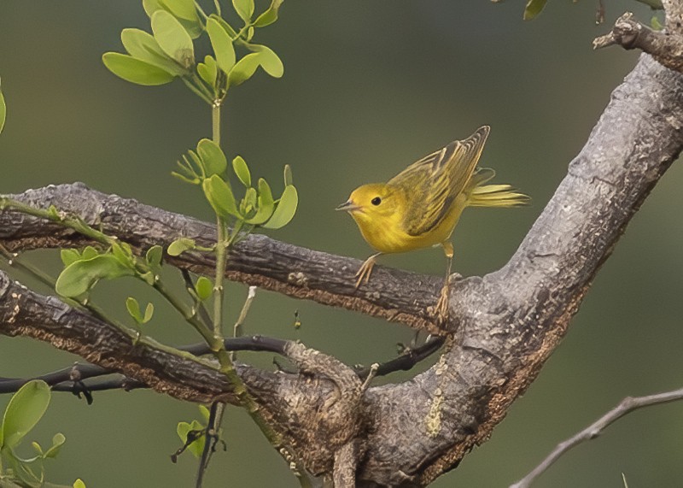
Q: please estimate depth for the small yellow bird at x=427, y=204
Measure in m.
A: 0.863
